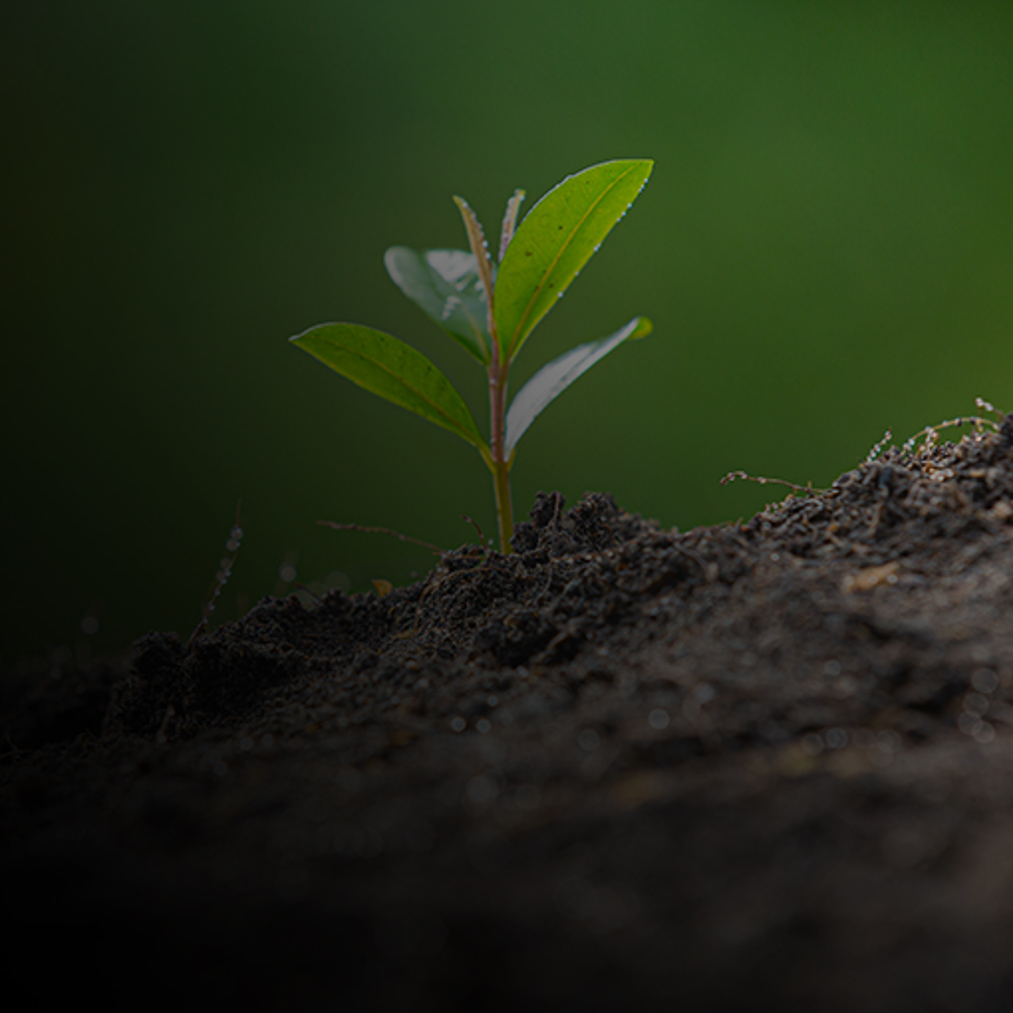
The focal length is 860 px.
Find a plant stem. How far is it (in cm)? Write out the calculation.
Pixel: (499, 449)
Edge pixels: (493, 338), (505, 555)
Apparent size = √((505 − 493)² + (555 − 338)²) = 217 px
True size ≈ 4.9 cm
Depth = focal length × true size ÷ apparent size = 860 × 4.9 ÷ 217 = 19.4 cm
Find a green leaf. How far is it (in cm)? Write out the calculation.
Pixel: (561, 243)
Edge pixels: (497, 330), (622, 161)
Apparent size = √((622 − 497)² + (330 − 161)²) = 210 px
True size ≈ 4.4 cm
Depth = focal length × true size ÷ apparent size = 860 × 4.4 ÷ 210 = 18.0 cm
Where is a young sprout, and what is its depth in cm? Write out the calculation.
Pixel: (491, 314)
Edge pixels: (404, 406), (642, 159)
Apparent size = √((642 − 404)² + (406 − 159)²) = 343 px
True size ≈ 7.6 cm
Depth = focal length × true size ÷ apparent size = 860 × 7.6 ÷ 343 = 19.1 cm
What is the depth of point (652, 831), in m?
0.095
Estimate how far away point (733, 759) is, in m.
0.103
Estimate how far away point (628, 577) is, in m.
0.148
